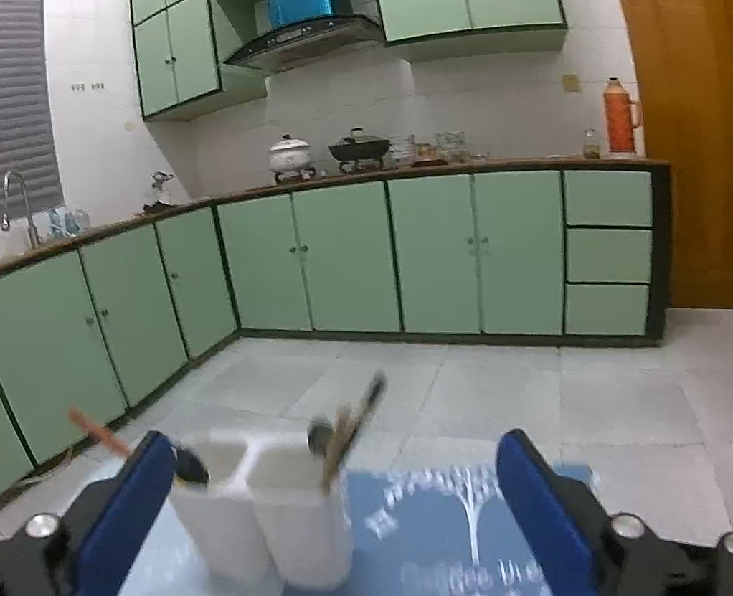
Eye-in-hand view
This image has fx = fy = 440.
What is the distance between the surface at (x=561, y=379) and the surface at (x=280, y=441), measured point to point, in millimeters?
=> About 1453 millimeters, straight-line.
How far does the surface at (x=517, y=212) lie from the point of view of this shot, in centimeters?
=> 166.7 centimeters or so.
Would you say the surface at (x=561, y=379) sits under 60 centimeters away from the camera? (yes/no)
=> no
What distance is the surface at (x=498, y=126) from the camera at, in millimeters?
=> Close to 2054 millimeters.
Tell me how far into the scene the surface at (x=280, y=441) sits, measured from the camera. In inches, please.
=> Maybe 13.7 inches.
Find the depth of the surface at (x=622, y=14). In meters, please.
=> About 1.594 meters.
